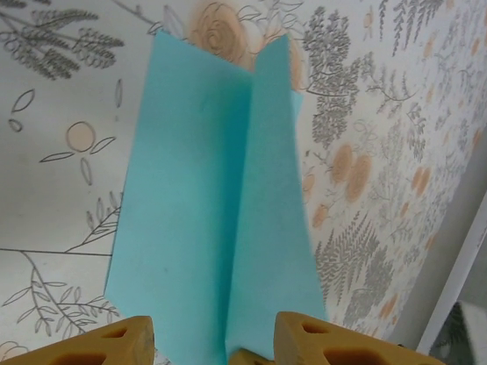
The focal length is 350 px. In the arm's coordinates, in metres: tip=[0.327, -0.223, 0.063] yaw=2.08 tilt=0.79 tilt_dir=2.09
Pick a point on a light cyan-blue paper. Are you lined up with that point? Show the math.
Light cyan-blue paper: pixel (213, 256)
Going straight down, the gripper lands at: (111, 254)
Error right in the image ≈ 0.050 m
Error up in the image ≈ -0.023 m
Image right, in the arm's axes = (cos(yaw), sin(yaw)) = (cos(2.08), sin(2.08)) = (-0.487, 0.873)
Image up, in the arm's axes = (-sin(yaw), cos(yaw)) = (-0.873, -0.487)
Move = error right * image right + error up * image up = 0.050 * (-0.487, 0.873) + (-0.023) * (-0.873, -0.487) = (-0.004, 0.055) m
Goal = tip + move = (0.327, -0.223) + (-0.004, 0.055) = (0.323, -0.168) m
Length of the move = sqrt((-0.004)^2 + 0.055^2) = 0.055 m
Lined up (within 0.02 m)? 0.055 >= 0.02, so no
